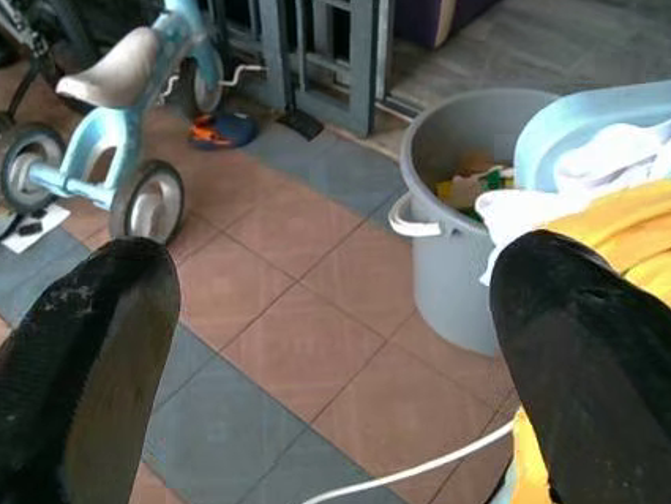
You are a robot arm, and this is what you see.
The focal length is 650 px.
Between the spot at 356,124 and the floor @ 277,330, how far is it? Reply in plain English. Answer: About 50.0 centimetres, straight-line.
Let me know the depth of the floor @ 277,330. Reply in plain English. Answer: It's roughly 104.8 centimetres from the lens.
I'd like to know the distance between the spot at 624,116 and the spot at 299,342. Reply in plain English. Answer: Best guess: 73.7 centimetres.
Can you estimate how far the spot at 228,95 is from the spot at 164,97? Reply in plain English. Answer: The distance is about 14.3 centimetres.
